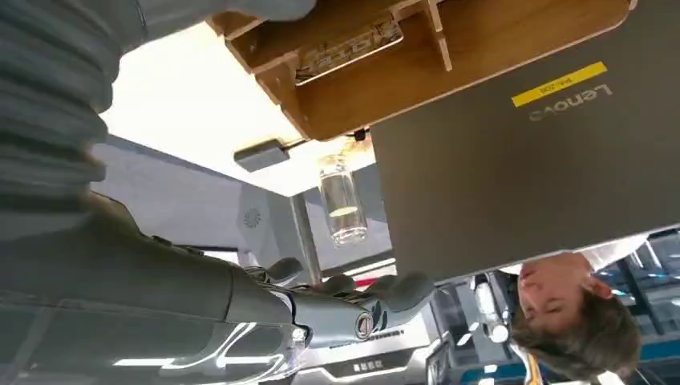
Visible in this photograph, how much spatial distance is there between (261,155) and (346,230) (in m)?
0.189

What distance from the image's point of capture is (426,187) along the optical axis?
1.095ft

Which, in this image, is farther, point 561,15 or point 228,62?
point 228,62

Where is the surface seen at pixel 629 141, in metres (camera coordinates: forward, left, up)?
(0.264, -0.223, 0.041)

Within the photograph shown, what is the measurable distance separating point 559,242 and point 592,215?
0.031 meters

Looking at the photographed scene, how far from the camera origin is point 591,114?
287mm

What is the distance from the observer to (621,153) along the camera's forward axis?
263mm

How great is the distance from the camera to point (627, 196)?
248 mm

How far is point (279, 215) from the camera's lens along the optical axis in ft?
5.325

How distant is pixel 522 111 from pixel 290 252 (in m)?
1.367

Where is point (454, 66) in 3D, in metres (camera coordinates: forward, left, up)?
(0.220, -0.072, 0.082)

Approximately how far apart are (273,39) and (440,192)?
200 mm

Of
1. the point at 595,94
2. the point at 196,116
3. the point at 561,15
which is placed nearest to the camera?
the point at 561,15

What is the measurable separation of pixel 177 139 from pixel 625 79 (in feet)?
1.600

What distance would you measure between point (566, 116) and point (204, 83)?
354 mm

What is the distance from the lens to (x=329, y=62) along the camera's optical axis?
177 mm

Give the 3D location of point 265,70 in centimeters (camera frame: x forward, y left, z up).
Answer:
(20.3, 4.4, 7.3)

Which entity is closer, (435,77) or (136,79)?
(435,77)

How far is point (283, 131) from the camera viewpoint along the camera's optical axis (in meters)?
0.499

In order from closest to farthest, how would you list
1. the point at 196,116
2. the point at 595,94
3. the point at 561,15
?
the point at 561,15
the point at 595,94
the point at 196,116

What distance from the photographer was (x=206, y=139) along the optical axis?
0.476 m

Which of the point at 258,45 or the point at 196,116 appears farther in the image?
the point at 196,116

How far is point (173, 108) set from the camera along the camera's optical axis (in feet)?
1.308
